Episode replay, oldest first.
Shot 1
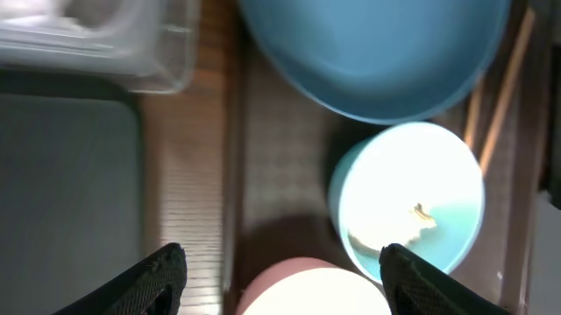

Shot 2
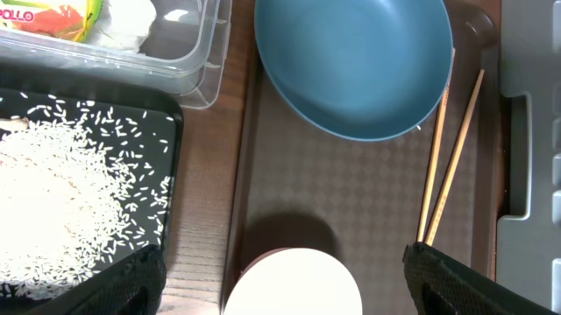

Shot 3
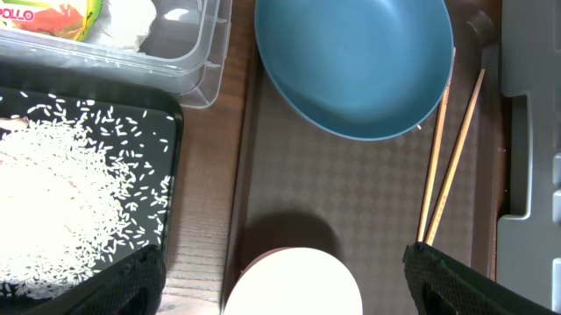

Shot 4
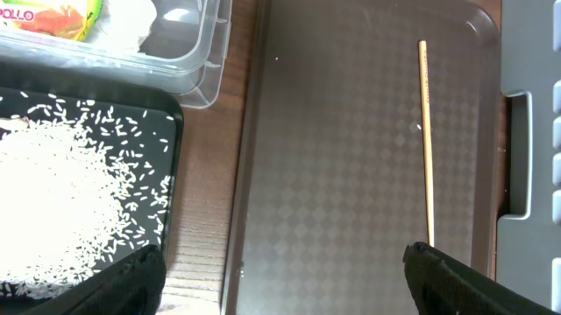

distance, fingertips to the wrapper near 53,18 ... 10 inches
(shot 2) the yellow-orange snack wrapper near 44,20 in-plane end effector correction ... 7 inches to the left, 3 inches up
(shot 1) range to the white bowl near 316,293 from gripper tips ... 4 inches
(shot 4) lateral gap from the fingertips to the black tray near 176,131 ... 4 inches to the left
